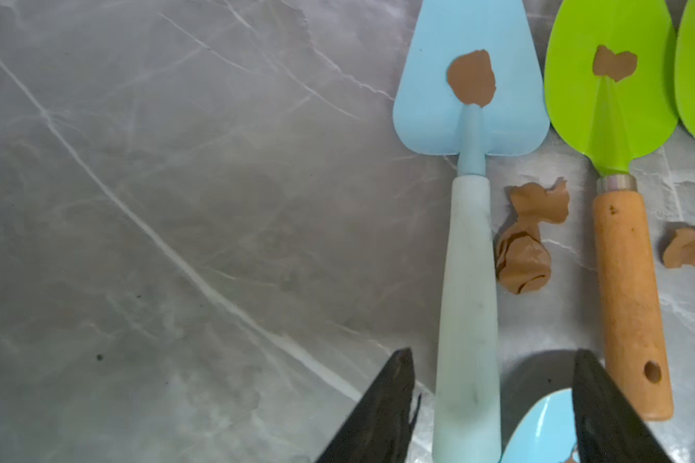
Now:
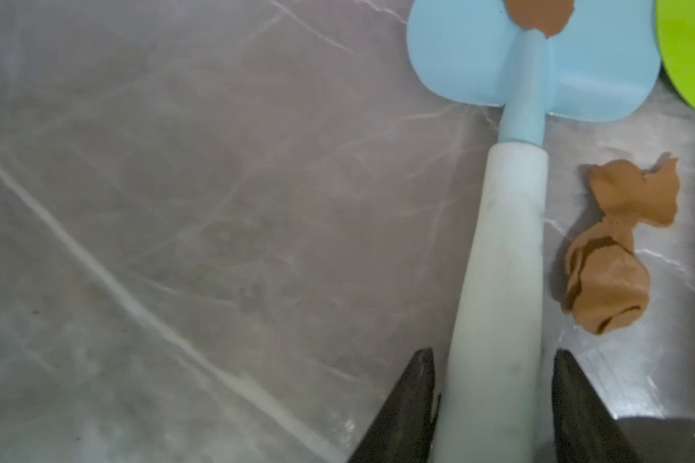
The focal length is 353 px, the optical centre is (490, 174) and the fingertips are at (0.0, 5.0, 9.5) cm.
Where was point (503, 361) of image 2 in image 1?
[474, 302]
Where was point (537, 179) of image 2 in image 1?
[485, 197]
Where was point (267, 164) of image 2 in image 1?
[300, 192]
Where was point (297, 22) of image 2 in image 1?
[322, 100]
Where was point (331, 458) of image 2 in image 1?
[342, 388]
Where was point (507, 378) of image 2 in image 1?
[477, 310]
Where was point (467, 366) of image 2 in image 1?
[452, 306]
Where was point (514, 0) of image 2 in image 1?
[458, 87]
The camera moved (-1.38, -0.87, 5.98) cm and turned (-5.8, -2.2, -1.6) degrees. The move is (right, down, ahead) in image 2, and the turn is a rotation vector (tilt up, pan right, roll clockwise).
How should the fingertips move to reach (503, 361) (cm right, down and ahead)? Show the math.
Match in image 1: (474, 302)
Lens distortion: small
Corrected for the turn = (474, 302) rotated by (5.8, 2.2, 1.6) degrees = (485, 262)
Disparity in y = 262 − 361 = -99 px
Pixels from centre = 262 − 174 = 88 px
Depth = (focal length × move down − pixels from centre × move ahead) ÷ disparity = (353 × (-0.87) − 88 × 5.98) ÷ (-99) = (-307.11 − 526.24) ÷ (-99) = -833.35 ÷ (-99) = 8.4 cm
Right of the camera ≈ 0.3 cm
Down from the camera ≈ 4.2 cm
From the fingertips = (right, down, depth) − fingertips = (0.3, 4.2, 8.4) − (0.0, 5.0, 9.5) = (0.3, -0.8, -1.1) cm
Is that point where the fingertips would close? maybe
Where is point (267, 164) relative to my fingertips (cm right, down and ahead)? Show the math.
Match in image 1: (300, 192)
Lens distortion: small
Corrected for the turn = (300, 192) rotated by (5.8, 2.2, 1.6) degrees = (317, 151)
Disparity in x = 317 − 267 = 50 px
Pixels from centre = 317 − 490 = -173 px
Depth = (focal length × move right − pixels from centre × move ahead) ÷ disparity = (353 × (-1.38) − (-173) × 5.98) ÷ 50 = (-487.14 − (-1034.54)) ÷ 50 = 547.4 ÷ 50 = 10.9 cm
Right of the camera = (x − centre x) × depth ÷ focal length = (267 − 490) × 10.9 ÷ 353 = -6.9 cm
Down from the camera = (y − centre y) × depth ÷ focal length = (164 − 174) × 10.9 ÷ 353 = -0.3 cm
From the fingertips = (right, down, depth) − fingertips = (-6.9, -0.3, 10.9) − (0.0, 5.0, 9.5) = (-6.9, -5.3, 1.4) cm
Is that point where the fingertips would close? no
